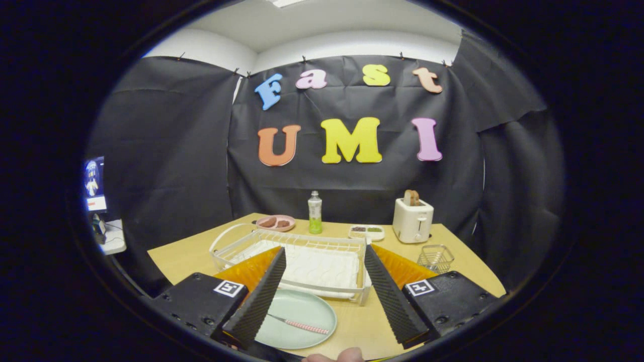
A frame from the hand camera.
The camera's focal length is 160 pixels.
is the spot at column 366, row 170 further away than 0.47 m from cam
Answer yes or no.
yes
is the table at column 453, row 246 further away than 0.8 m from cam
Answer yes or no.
no
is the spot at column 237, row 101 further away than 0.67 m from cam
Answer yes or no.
yes
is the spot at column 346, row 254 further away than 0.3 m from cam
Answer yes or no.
yes
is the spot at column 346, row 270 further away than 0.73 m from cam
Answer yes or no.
no
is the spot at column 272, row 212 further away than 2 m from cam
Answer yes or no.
no
